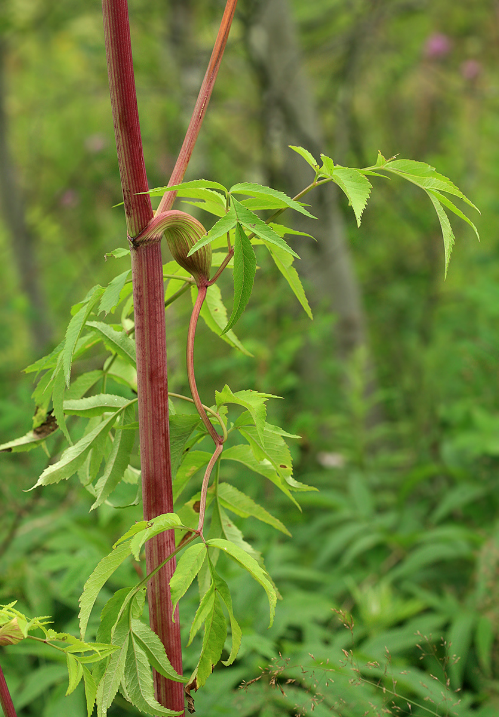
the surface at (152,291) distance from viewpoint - 55.0 centimetres.
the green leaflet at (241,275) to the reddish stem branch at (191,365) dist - 7.6 centimetres.
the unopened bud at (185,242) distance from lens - 55.0 centimetres.
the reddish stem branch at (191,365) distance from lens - 55.6 centimetres.
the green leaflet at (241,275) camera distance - 51.6 centimetres.
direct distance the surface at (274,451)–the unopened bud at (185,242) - 15.2 centimetres.
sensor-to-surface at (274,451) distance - 56.7 centimetres.
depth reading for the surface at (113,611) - 54.6 centimetres.
